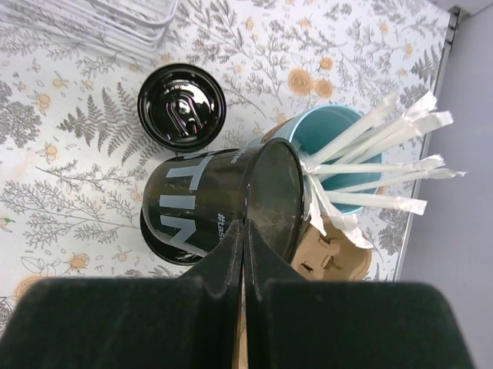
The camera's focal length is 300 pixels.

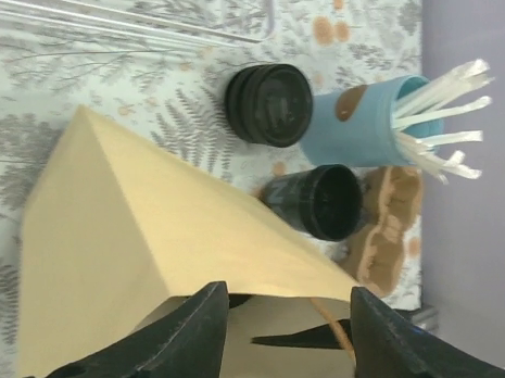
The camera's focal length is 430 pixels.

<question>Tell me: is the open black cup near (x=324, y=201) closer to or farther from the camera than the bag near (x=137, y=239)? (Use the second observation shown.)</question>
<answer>Farther</answer>
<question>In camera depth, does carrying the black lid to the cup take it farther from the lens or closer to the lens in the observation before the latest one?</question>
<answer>Closer</answer>
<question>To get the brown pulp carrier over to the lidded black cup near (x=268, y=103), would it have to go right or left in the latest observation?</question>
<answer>Left</answer>
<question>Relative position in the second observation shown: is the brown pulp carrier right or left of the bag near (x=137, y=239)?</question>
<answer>Right</answer>
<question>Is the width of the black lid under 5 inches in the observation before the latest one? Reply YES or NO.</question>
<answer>YES</answer>
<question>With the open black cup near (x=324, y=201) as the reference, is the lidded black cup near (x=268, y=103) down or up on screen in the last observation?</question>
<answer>Up</answer>
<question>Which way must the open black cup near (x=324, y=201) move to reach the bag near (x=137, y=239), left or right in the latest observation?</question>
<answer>Left</answer>
